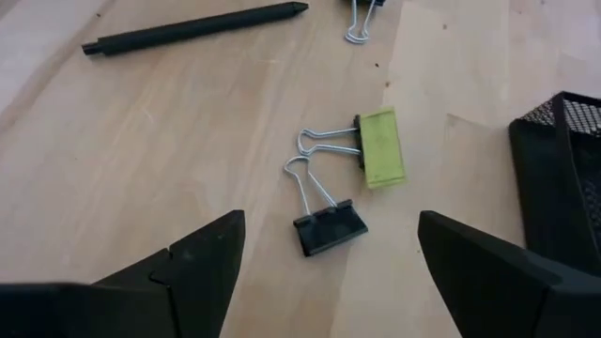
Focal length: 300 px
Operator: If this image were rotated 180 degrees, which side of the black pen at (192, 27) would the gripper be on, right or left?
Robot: Left
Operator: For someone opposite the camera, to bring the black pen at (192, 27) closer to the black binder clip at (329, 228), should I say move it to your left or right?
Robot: Left
